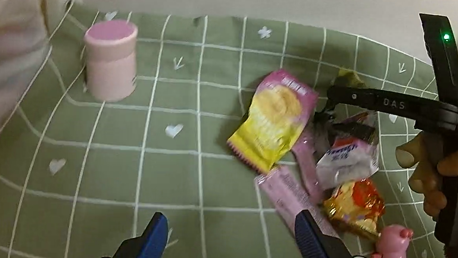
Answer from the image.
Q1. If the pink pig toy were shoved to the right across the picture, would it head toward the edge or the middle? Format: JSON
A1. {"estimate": "the edge"}

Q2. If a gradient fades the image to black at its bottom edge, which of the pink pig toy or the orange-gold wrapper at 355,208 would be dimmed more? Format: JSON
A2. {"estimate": "the pink pig toy"}

